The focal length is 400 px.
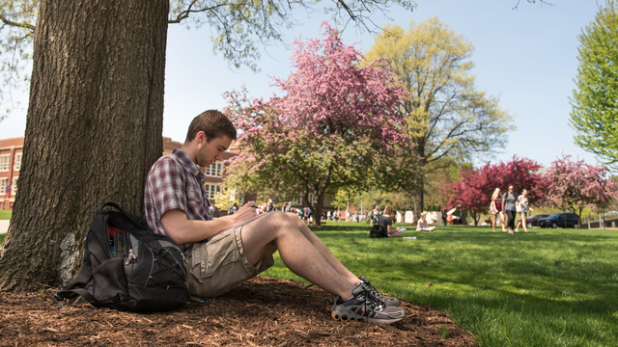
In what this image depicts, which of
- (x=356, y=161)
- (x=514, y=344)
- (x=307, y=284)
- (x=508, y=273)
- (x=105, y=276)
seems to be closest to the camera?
(x=105, y=276)

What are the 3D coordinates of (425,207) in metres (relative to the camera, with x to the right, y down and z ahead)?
(18.25, 5.38, 62.81)

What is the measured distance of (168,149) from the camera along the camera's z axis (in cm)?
5069

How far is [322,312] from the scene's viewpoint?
279cm

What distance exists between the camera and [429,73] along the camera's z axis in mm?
31531

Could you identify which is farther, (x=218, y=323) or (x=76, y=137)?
(x=76, y=137)

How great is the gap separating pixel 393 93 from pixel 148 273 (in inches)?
799

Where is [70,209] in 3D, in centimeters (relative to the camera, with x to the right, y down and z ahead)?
(-169, 26, 283)

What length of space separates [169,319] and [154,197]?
2.55 feet

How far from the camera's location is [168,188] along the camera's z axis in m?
2.55

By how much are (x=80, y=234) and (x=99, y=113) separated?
88cm

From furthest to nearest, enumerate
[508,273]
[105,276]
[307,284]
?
[508,273]
[307,284]
[105,276]

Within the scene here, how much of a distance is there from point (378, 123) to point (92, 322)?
62.3ft

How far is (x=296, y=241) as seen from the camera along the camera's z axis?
2539mm

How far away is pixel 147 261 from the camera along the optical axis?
222cm

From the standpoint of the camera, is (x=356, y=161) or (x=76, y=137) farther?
(x=356, y=161)

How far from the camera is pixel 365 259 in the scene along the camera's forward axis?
729 centimetres

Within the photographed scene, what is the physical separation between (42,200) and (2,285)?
60 centimetres

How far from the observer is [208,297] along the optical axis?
2.72 meters

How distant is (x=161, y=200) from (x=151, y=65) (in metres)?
1.24

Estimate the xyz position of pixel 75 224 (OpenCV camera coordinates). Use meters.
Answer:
(-1.66, 0.36, 2.85)

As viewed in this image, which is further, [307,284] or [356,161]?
[356,161]

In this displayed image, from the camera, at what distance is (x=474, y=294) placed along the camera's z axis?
14.9 ft
